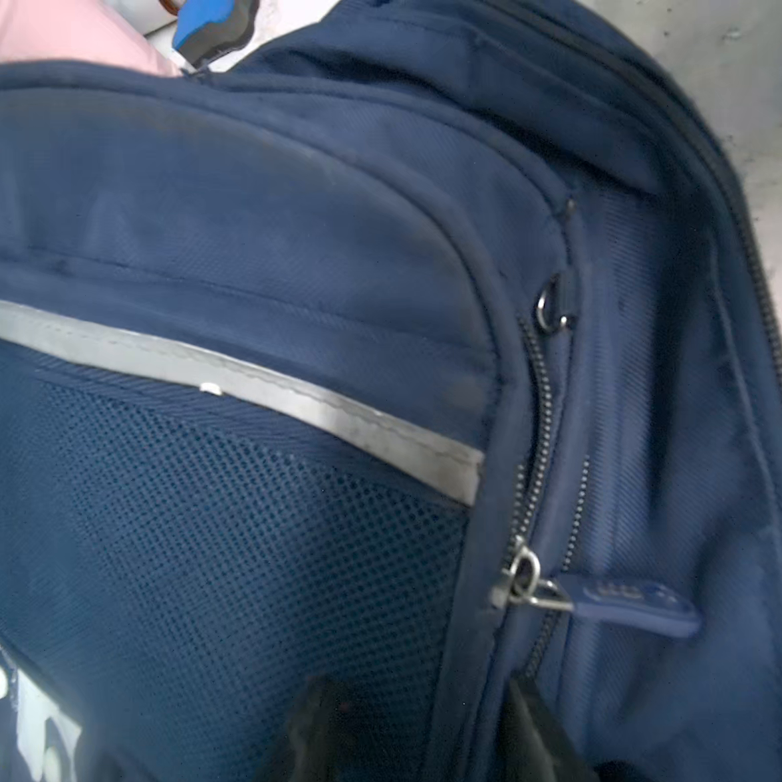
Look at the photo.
Printed on a clear overhead transparency and flipped over, which side of the zip slider @ (643, 605) would the grey strip @ (421, 453) show up on, right or left?
right
If I poke the zip slider @ (643, 605) on its left side, will it slide toward the centre of the photo?
no
